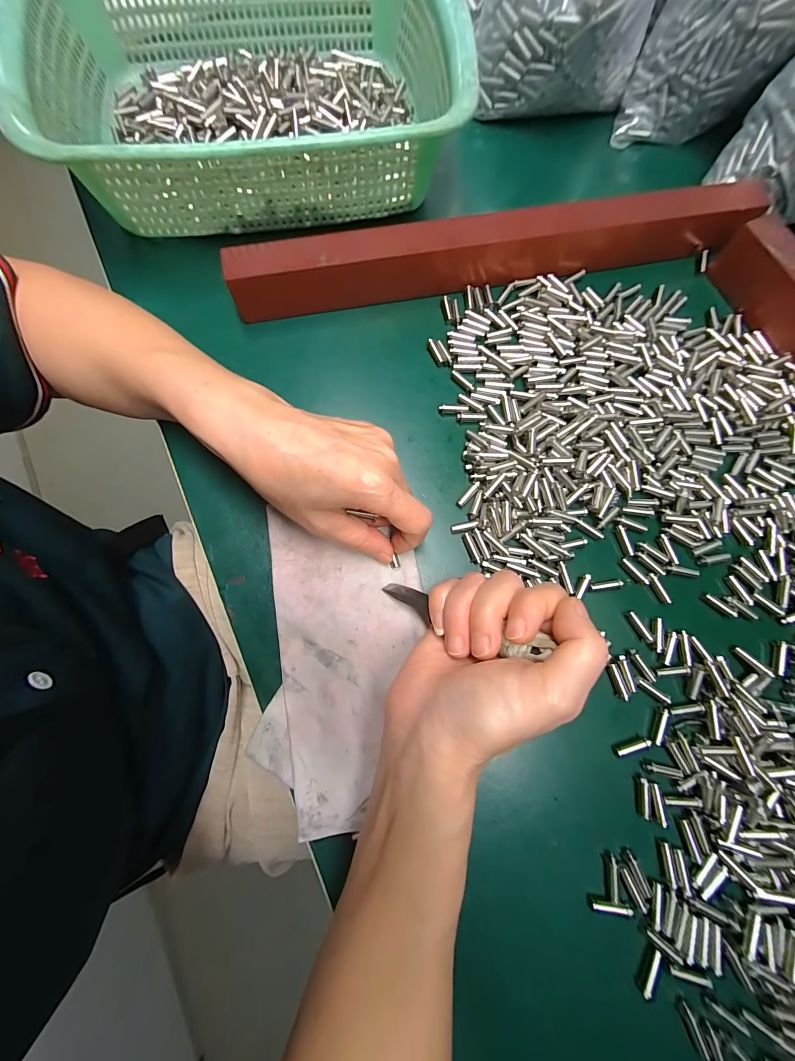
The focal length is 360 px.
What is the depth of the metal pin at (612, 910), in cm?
19.0
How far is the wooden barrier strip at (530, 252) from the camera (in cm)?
26.8
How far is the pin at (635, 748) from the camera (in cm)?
20.8
